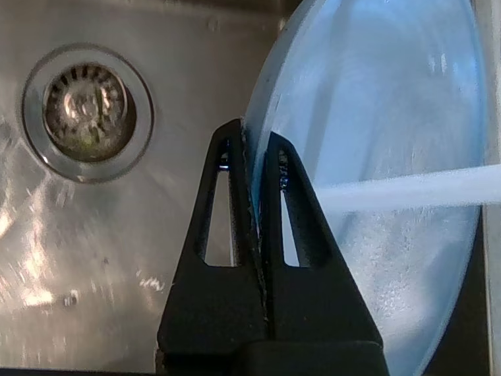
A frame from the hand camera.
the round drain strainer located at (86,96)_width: 11.2 cm.
